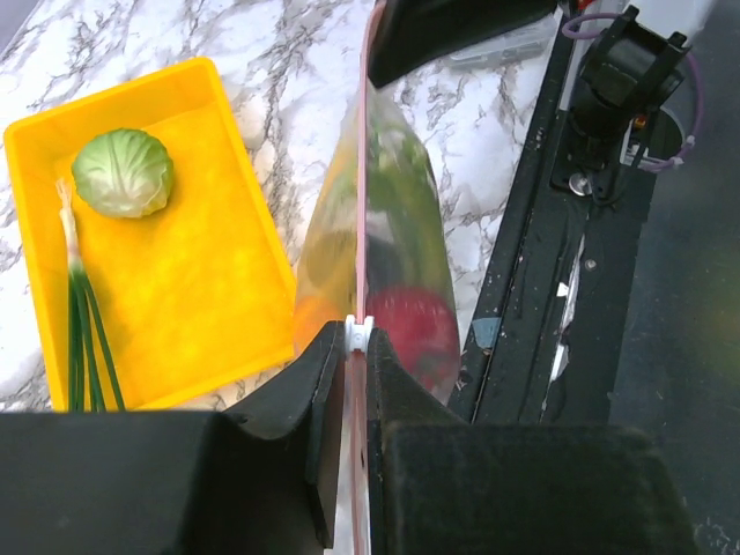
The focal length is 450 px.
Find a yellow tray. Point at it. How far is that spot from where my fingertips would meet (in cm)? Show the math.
Where the fingertips would meet: at (353, 340), depth ≈ 14.9 cm
Yellow tray: at (193, 282), depth ≈ 50.4 cm
Ahead = object depth - fingertip depth = 50.4 - 14.9 = 35.5 cm
Right of the fingertips ≈ -19.4 cm
Down from the fingertips ≈ -1.9 cm
Total distance = √(ahead² + right² + down²) = √(35.5² + (-19.4)² + (-1.9)²) = 40.5 cm
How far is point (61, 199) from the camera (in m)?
0.53
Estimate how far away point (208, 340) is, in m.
0.48
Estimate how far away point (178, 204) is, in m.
0.53
